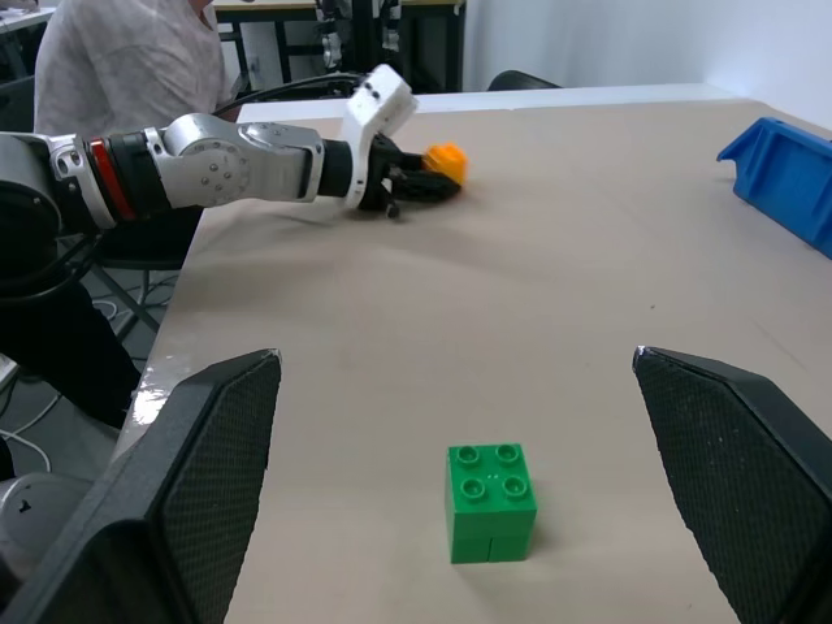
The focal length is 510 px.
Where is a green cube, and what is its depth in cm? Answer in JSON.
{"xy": [490, 499], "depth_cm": 18.3}
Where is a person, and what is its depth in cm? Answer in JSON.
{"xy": [117, 60], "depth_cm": 86.6}
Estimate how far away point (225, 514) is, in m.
0.072
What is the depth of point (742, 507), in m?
0.069
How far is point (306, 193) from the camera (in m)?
0.420
